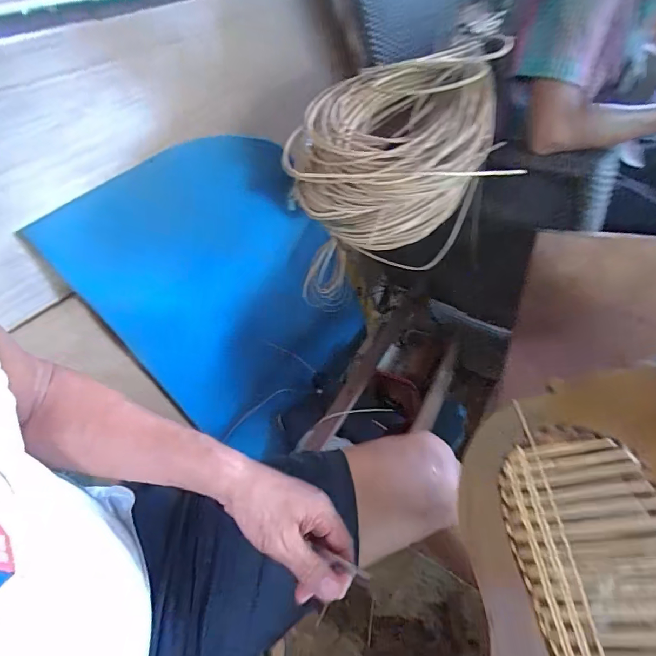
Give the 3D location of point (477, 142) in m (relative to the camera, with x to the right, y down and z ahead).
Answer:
(0.206, -0.255, 0.552)

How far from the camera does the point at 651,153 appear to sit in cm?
79.0

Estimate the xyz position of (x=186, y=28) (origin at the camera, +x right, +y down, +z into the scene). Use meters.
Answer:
(-0.265, -0.561, 0.755)

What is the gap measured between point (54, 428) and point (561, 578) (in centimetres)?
46.1

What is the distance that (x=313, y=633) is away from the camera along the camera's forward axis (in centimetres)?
77.7

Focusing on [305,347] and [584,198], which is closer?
[584,198]

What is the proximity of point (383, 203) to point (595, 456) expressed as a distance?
0.393 metres

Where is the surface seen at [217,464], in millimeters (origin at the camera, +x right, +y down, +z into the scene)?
(-100, 124, 377)

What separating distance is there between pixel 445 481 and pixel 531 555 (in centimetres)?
14.9

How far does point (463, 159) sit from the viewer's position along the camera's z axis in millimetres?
566

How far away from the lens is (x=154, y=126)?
699mm

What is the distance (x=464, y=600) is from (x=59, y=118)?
1.038m

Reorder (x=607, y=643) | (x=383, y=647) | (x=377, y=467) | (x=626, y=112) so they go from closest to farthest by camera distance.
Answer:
1. (x=607, y=643)
2. (x=377, y=467)
3. (x=626, y=112)
4. (x=383, y=647)

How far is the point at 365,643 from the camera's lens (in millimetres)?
749

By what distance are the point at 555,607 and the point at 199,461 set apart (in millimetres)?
317

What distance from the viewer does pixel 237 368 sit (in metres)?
0.895

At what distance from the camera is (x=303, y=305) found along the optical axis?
0.981 metres

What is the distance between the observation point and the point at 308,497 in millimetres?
383

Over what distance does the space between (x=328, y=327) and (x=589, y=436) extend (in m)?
0.697

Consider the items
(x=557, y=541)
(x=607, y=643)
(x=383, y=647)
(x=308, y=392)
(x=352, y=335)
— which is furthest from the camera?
(x=352, y=335)

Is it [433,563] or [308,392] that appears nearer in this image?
[433,563]

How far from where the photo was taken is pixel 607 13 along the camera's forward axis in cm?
58.3
